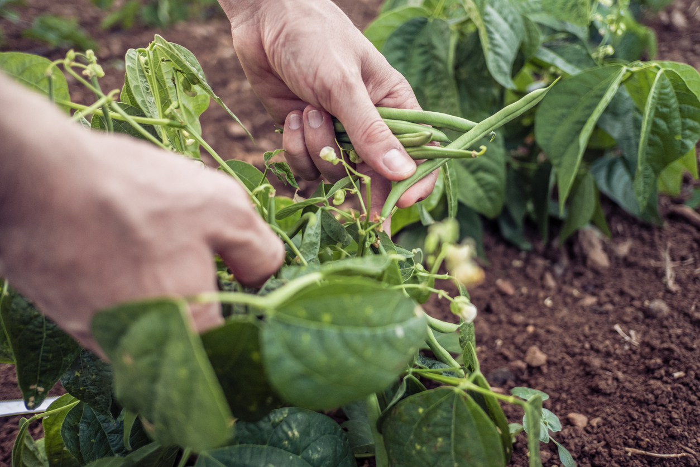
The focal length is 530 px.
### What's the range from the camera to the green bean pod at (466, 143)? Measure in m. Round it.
Looks like 0.35 metres.

